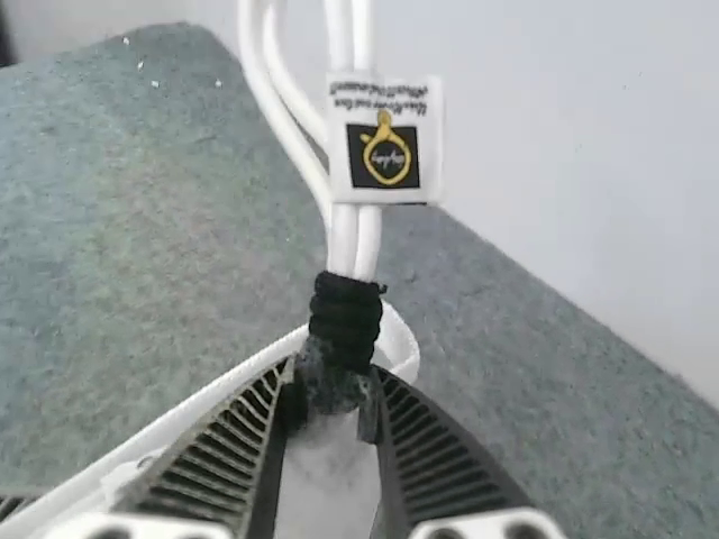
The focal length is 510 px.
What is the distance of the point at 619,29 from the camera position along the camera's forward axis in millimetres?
354

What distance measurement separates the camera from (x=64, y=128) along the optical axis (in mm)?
497

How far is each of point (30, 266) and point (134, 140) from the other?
0.568 feet

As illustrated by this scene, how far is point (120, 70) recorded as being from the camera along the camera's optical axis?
571 mm

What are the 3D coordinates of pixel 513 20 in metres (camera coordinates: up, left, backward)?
(0.194, -0.111, -0.395)

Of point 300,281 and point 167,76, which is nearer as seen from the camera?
point 300,281

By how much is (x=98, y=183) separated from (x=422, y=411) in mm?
449

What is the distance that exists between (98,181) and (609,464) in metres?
0.49

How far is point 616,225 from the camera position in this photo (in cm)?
42.9

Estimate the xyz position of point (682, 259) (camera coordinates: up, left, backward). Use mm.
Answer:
(8, -251, -410)

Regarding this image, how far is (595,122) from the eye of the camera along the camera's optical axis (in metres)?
0.40

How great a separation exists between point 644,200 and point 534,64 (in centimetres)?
13.9

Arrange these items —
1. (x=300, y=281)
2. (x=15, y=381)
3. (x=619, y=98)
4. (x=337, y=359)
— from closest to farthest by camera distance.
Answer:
(x=337, y=359) < (x=15, y=381) < (x=619, y=98) < (x=300, y=281)

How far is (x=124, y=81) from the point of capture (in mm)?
560

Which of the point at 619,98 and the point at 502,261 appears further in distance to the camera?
the point at 502,261

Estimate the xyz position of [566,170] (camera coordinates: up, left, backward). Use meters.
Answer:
(0.085, -0.166, -0.431)

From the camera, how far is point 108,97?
538 millimetres

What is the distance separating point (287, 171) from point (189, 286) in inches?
6.80

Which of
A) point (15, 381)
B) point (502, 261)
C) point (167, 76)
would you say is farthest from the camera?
point (167, 76)

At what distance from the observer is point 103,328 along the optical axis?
370 mm

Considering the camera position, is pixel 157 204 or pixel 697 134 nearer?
pixel 697 134

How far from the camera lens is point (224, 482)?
87 millimetres

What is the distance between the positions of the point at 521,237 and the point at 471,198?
63 millimetres
